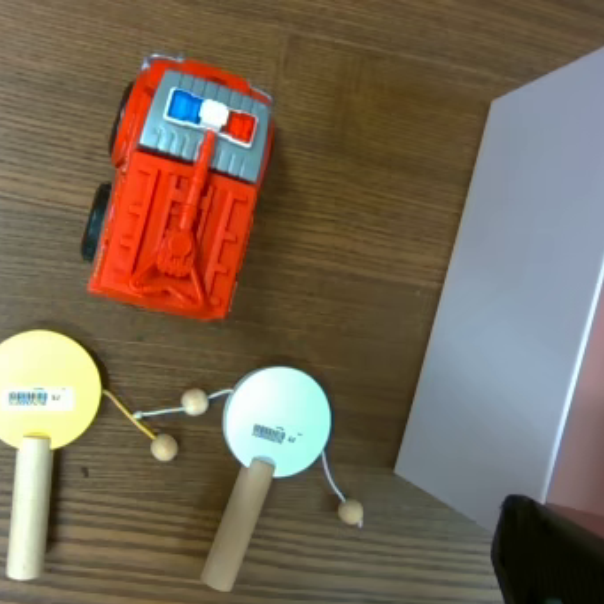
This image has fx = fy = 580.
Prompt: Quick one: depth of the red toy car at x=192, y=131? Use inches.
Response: 7.4 inches

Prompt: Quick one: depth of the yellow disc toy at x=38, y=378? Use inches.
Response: 9.3 inches

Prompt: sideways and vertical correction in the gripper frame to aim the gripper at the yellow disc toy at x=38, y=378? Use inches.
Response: 3.0 inches left / 2.1 inches down

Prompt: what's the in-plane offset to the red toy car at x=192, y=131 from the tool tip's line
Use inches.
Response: 0.4 inches left / 1.8 inches up

